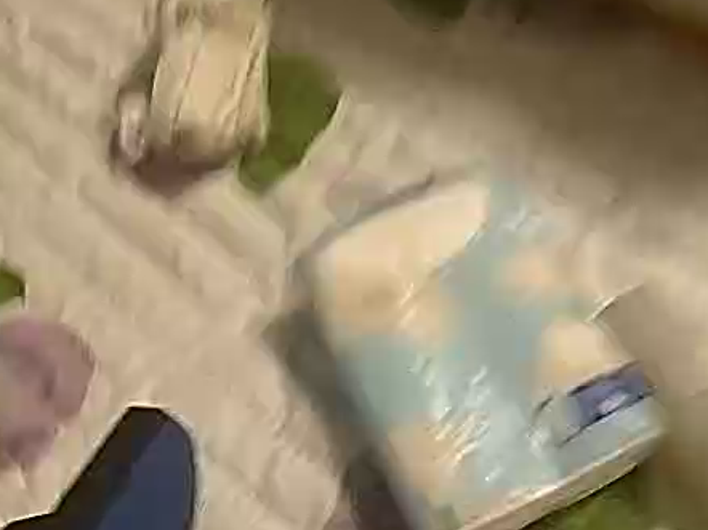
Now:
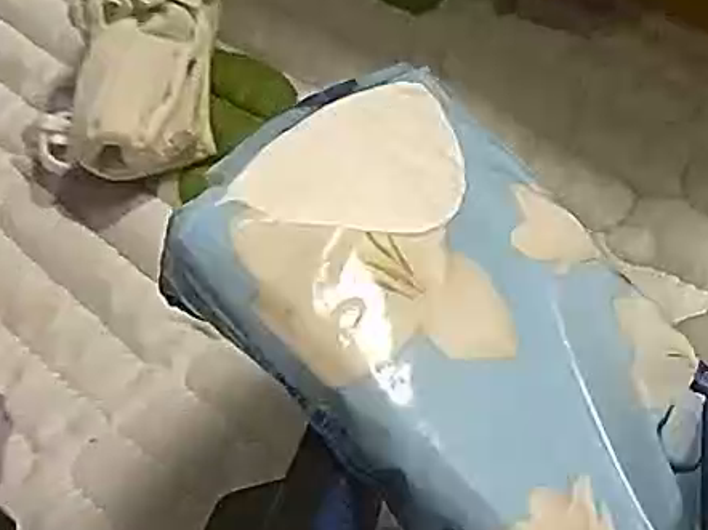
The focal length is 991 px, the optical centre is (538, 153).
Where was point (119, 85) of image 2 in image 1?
[191, 84]
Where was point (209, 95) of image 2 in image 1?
[266, 91]
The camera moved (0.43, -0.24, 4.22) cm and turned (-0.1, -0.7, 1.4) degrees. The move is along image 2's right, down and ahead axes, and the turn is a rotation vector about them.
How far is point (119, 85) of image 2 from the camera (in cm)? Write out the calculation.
In image 1: (191, 84)
Lens distortion: too large to triangulate
Estimated depth ≈ 19.9 cm
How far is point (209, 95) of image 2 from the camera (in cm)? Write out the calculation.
In image 1: (266, 91)
Lens distortion: too large to triangulate
Estimated depth ≈ 21.2 cm
